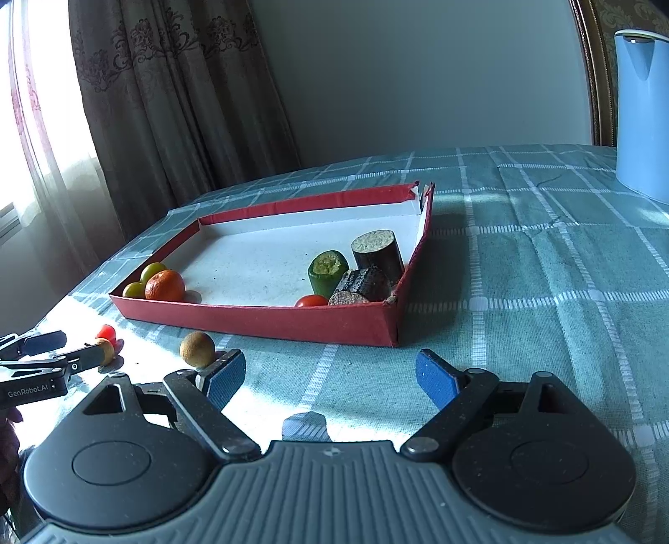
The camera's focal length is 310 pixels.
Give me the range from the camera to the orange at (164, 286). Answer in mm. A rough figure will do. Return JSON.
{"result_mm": 281}
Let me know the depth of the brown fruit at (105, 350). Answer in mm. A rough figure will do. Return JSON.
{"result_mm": 235}
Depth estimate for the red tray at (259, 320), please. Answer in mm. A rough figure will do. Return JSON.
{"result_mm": 204}
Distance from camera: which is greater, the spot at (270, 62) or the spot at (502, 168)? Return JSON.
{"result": "spot at (270, 62)"}
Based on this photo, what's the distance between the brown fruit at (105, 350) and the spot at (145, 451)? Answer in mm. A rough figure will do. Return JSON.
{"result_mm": 258}
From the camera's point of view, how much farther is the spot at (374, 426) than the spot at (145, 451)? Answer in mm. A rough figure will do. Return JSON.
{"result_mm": 94}
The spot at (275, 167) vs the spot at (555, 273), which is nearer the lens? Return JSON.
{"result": "spot at (555, 273)"}
